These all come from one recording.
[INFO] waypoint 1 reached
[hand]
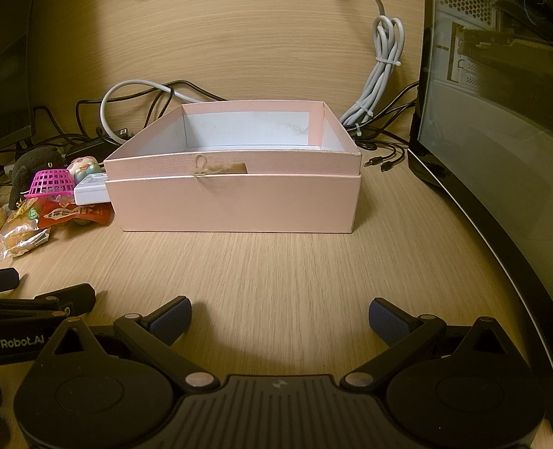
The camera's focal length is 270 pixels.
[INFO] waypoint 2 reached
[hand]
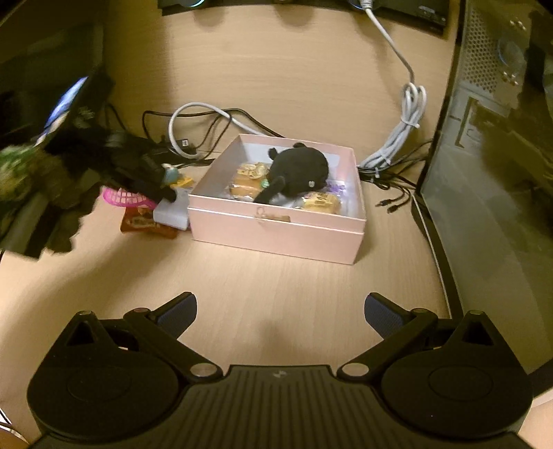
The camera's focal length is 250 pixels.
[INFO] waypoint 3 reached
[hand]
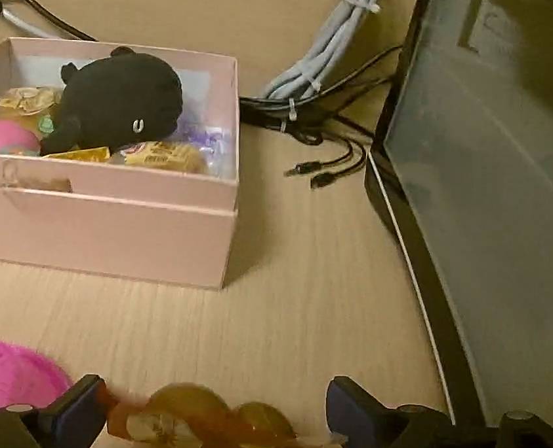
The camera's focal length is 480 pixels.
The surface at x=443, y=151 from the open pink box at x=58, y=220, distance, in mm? 226mm
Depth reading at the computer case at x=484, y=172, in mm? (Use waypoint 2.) 203mm
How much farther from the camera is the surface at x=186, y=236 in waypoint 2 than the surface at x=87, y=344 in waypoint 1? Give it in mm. 273mm
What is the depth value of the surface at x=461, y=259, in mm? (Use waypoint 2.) 234mm
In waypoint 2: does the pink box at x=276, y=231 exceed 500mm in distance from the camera Nope
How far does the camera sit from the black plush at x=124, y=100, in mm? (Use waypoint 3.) 319mm
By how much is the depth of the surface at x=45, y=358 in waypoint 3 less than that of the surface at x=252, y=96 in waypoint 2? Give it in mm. 208mm
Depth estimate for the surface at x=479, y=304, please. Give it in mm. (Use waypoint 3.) 217mm
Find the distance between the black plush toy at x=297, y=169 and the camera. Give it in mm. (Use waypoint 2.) 361mm
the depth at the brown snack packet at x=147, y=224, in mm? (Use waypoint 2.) 321mm
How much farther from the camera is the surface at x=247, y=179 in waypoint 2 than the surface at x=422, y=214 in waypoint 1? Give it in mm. 117mm
